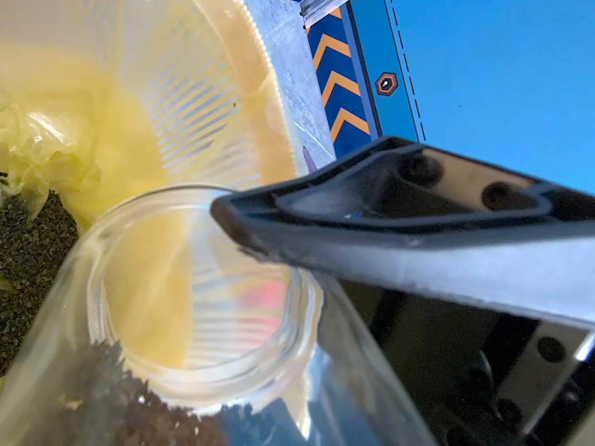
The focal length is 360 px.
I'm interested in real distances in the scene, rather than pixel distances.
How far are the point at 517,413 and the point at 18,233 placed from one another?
0.37m

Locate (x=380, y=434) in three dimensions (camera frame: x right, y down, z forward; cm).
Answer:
(1.8, 4.8, 9.5)

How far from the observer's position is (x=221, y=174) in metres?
0.21

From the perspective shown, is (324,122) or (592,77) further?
(324,122)

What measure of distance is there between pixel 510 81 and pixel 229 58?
2.128 feet

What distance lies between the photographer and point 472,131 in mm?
747

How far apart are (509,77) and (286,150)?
25.27 inches

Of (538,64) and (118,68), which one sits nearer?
(118,68)

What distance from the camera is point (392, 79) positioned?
0.80 meters

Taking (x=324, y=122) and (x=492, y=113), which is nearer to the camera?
(x=492, y=113)

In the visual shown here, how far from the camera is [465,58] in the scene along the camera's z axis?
2.390 feet

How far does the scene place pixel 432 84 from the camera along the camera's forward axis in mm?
761

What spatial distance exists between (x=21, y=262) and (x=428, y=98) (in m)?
0.74

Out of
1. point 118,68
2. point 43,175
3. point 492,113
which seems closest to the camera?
point 118,68

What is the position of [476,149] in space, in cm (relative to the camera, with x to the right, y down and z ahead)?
(30.3, -12.5, 74.9)

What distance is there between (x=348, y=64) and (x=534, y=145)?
1.189 ft

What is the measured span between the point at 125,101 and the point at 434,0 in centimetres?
68.8

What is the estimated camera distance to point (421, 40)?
754 mm

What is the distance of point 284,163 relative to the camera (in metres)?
0.20

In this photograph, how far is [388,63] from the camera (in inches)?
31.31

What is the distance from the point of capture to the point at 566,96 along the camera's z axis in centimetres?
67.4

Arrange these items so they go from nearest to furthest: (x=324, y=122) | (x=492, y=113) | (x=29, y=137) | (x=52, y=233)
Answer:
1. (x=29, y=137)
2. (x=52, y=233)
3. (x=492, y=113)
4. (x=324, y=122)

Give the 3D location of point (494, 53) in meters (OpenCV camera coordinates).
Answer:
(0.312, -0.266, 0.706)
